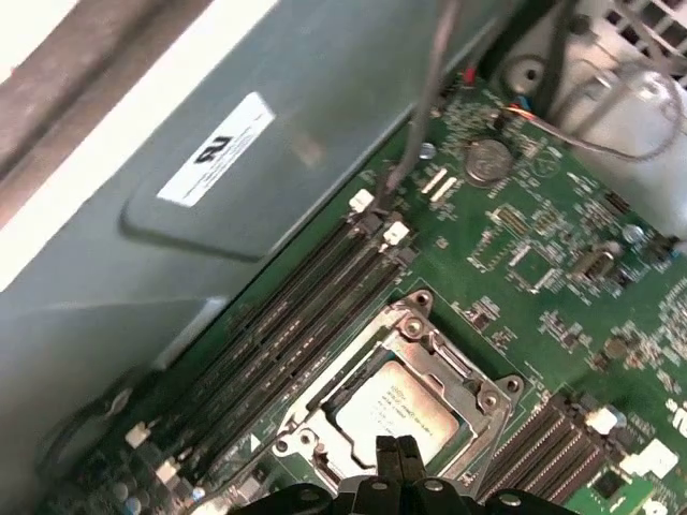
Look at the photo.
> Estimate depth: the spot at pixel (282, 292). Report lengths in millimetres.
Approx. 197 millimetres.
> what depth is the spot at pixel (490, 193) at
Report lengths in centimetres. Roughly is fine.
Approx. 20 centimetres.
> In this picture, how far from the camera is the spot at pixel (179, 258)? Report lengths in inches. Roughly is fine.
Approx. 5 inches.
